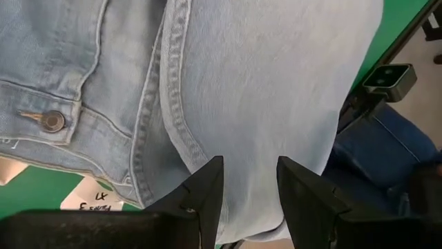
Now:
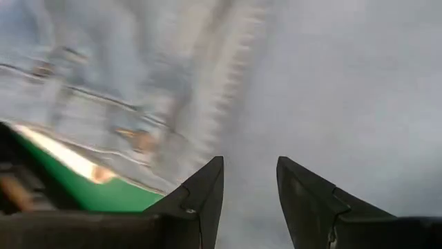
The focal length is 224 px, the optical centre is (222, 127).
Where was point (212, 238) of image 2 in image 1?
on the gripper
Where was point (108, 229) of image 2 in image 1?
on the gripper
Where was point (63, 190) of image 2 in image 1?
out of view
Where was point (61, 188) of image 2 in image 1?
out of view
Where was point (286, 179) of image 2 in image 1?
on the gripper
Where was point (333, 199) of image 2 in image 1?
on the gripper
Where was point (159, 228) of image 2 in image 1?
on the gripper
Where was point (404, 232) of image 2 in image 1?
on the gripper
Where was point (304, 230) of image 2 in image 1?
on the gripper
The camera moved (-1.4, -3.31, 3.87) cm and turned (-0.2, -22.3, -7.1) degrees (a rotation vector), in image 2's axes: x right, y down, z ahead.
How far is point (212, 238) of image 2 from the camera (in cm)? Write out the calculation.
In image 1: it moves with the camera, so can't triangulate
Estimated depth ≈ 7.8 cm
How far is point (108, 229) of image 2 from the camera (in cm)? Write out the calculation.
In image 1: it moves with the camera, so can't triangulate
Estimated depth ≈ 3.5 cm
